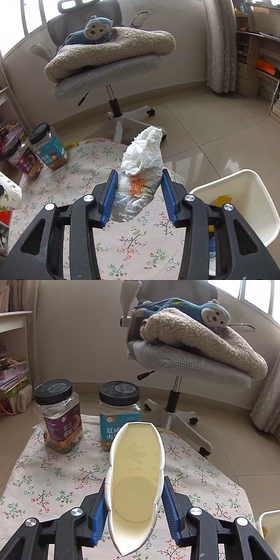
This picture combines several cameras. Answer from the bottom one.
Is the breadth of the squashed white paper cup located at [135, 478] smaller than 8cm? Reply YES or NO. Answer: YES
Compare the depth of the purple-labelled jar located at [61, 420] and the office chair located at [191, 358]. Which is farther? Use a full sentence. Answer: Seen from the camera, of the purple-labelled jar located at [61, 420] and the office chair located at [191, 358] the further one is the office chair.
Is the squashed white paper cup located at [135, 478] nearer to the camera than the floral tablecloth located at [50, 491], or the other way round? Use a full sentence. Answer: Of the squashed white paper cup located at [135, 478] and the floral tablecloth located at [50, 491], the one nearer the lens is the squashed white paper cup.
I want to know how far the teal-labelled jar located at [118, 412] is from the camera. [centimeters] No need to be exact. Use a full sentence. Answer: The z-distance from the camera to the teal-labelled jar located at [118, 412] is 33cm.
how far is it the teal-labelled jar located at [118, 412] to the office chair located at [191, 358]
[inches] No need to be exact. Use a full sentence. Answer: Between the teal-labelled jar located at [118, 412] and the office chair located at [191, 358], the distance is 11in.
